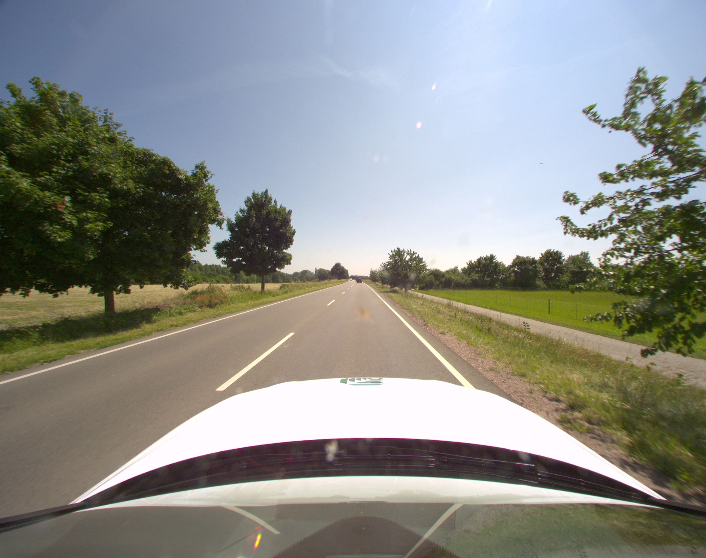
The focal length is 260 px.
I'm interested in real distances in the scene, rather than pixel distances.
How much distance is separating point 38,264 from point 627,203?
13.1 meters

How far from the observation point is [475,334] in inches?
296

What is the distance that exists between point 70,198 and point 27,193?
240cm

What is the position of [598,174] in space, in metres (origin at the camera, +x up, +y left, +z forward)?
(1.13, -2.67, 2.94)

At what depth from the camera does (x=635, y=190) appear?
336 cm

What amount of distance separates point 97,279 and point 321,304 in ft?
32.2

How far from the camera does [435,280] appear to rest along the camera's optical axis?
185ft

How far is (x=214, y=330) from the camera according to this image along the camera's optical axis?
26.5 ft

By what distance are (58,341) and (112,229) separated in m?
3.27

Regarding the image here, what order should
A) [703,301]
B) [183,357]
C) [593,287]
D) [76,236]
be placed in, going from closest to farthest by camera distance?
[703,301] → [593,287] → [183,357] → [76,236]

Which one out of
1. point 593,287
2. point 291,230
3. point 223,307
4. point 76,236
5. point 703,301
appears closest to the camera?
point 703,301

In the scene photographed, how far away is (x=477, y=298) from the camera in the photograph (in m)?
34.7

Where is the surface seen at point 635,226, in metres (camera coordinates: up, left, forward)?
(0.68, -3.75, 3.57)

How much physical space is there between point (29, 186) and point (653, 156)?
37.7ft

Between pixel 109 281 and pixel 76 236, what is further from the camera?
pixel 109 281

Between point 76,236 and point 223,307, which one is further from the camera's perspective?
point 223,307

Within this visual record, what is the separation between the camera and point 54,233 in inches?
252

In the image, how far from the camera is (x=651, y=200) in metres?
3.69

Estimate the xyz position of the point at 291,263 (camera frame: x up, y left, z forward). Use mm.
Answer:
(1395, 6870, 27281)

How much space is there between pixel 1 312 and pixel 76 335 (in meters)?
13.2

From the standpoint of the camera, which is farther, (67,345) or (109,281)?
(109,281)

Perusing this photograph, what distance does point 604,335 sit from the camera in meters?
12.1

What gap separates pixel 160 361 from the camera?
5019 millimetres
